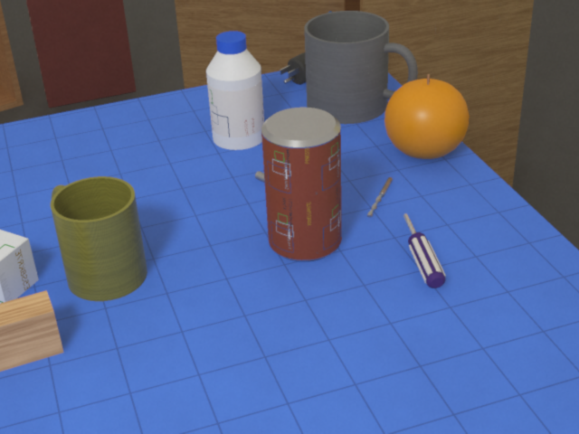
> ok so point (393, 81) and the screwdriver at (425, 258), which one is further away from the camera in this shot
point (393, 81)
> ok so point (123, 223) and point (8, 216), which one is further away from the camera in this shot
point (8, 216)
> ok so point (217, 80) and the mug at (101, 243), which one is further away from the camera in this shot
point (217, 80)
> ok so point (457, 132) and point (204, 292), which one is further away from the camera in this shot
point (457, 132)
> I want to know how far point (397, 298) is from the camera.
Roughly 756 mm from the viewpoint.
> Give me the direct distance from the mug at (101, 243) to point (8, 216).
I'd say 191 mm.
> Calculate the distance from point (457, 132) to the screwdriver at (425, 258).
Roughly 181 mm.
